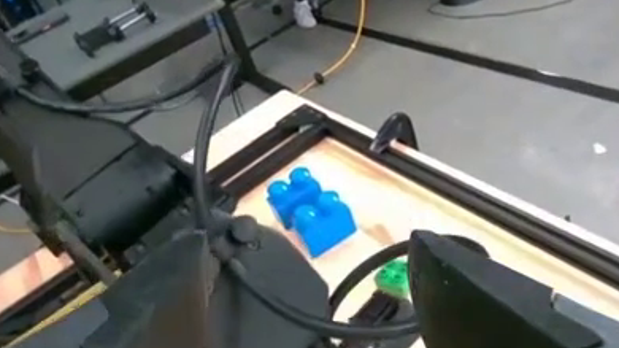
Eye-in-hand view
- estimated depth of the point at [469, 89]: 231.2 cm
- the point at [516, 112] camera range: 210.5 cm
- camera range to the point at [251, 326]: 22.2 cm
